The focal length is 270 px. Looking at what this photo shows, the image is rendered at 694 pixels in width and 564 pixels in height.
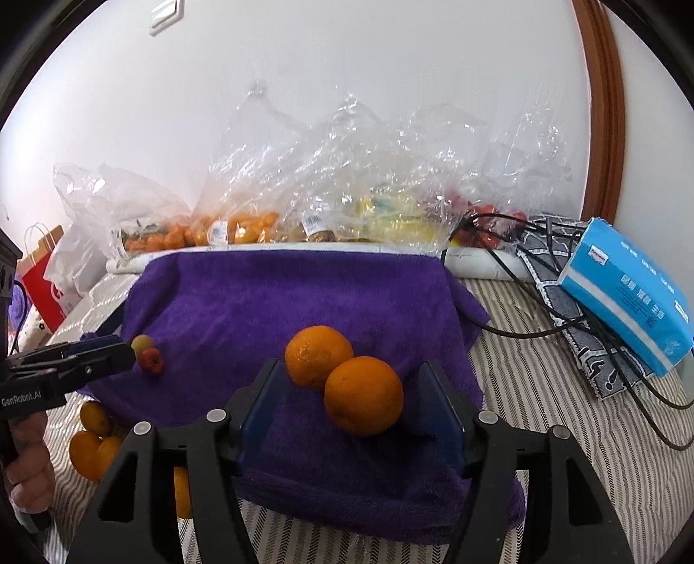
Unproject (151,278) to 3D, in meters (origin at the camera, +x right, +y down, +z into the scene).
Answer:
(-0.243, -0.020, 0.256)

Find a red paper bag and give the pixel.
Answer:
(44,282)

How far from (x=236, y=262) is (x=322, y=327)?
16.8 centimetres

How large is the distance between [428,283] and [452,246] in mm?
74

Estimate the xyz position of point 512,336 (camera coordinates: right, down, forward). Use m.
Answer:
(0.123, 0.032, 0.178)

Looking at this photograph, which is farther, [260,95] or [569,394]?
[260,95]

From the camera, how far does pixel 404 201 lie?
26.5 centimetres

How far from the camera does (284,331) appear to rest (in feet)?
0.712

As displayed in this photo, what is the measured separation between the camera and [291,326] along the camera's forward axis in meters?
0.222

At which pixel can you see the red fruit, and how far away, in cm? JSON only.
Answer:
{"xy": [152, 360], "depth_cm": 17.4}

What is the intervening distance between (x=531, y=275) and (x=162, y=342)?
14.40 inches

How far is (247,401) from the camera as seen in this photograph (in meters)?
0.082

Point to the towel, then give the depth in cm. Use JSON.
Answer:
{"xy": [282, 295], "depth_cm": 25.7}

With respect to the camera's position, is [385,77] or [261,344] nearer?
[261,344]

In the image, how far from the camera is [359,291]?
246mm

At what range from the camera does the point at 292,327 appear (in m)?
0.221

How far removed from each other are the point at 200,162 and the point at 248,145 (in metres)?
0.143

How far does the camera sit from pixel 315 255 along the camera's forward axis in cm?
25.8

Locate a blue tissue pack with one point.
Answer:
[629, 295]

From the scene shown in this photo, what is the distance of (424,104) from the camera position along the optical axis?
0.310m

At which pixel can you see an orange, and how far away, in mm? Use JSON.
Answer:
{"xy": [363, 395], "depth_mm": 122}

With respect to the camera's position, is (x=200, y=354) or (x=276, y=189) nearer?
(x=200, y=354)
